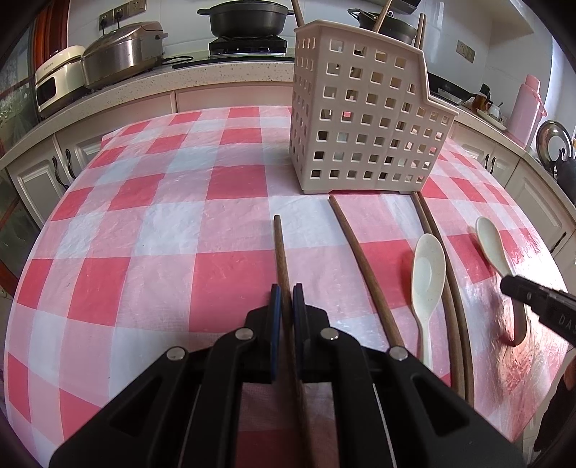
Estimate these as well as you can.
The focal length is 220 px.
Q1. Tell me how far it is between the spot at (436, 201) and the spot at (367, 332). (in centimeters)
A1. 19.4

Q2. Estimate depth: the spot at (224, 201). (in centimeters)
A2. 18.9

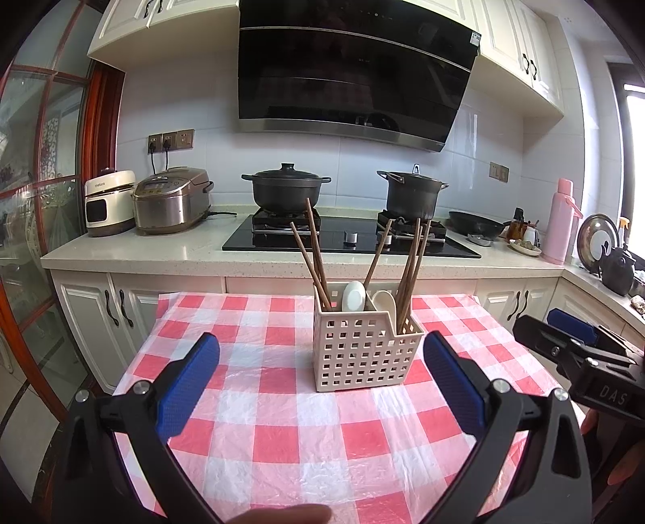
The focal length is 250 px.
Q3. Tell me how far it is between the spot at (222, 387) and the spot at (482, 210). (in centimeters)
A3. 151.3

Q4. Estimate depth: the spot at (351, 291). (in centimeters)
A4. 34.5

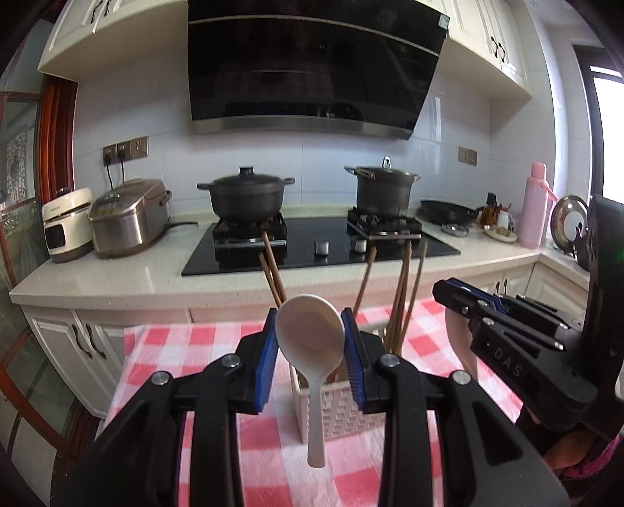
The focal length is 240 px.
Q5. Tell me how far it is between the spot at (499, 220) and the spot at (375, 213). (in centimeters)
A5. 76.7

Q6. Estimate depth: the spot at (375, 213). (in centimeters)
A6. 76.1

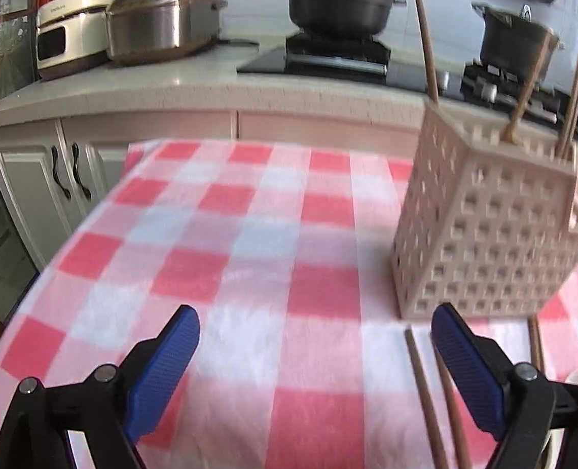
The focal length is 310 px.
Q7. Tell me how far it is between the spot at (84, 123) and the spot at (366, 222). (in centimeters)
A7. 52.9

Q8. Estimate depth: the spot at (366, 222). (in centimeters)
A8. 32.3

